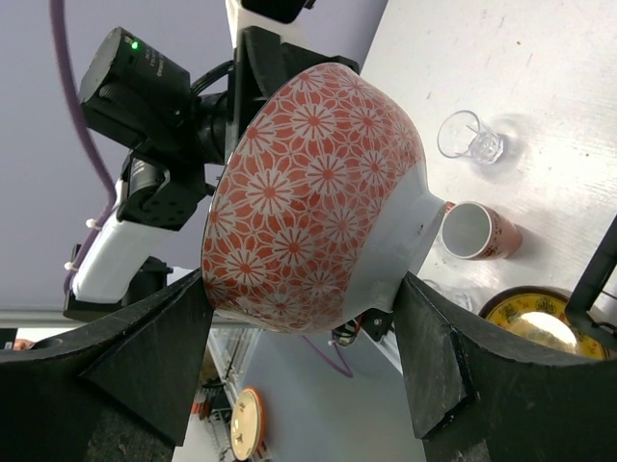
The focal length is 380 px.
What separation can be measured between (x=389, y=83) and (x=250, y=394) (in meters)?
0.78

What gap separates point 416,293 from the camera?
113 mm

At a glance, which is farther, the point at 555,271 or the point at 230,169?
the point at 555,271

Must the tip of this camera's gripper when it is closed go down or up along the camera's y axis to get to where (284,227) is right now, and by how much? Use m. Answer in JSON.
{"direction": "up", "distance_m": 0.019}

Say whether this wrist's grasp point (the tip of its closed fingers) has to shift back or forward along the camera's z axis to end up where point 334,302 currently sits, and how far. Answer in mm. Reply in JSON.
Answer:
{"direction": "back", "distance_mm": 32}

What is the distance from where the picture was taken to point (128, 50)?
0.779ft

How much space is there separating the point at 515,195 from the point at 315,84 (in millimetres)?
455

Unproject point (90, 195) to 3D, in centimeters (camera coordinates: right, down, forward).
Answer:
(-40.8, -6.0, 68.0)

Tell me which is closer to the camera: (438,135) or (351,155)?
(351,155)

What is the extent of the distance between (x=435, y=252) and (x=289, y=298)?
50.5 cm

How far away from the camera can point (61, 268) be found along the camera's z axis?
707mm

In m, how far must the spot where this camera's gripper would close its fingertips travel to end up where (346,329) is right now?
0.58

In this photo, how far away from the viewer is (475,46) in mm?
575

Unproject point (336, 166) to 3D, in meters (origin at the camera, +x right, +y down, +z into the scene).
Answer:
(0.006, -0.017, 0.106)

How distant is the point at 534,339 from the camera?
0.44 m

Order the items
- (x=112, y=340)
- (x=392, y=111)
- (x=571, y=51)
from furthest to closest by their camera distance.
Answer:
(x=571, y=51), (x=392, y=111), (x=112, y=340)

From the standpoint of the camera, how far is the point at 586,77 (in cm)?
44.1

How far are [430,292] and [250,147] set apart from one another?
0.216 feet

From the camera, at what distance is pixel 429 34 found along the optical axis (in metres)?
0.66

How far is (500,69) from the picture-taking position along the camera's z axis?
53.4 centimetres

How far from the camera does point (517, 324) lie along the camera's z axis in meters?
0.46

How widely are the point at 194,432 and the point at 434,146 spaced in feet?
8.31

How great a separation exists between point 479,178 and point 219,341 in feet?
3.12

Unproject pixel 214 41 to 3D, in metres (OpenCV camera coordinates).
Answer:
(-0.184, -0.341, 0.684)

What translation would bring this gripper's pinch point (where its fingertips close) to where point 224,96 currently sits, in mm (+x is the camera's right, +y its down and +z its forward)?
(-59, -112, 116)

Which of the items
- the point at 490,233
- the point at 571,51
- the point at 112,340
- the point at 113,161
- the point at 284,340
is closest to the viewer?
the point at 112,340
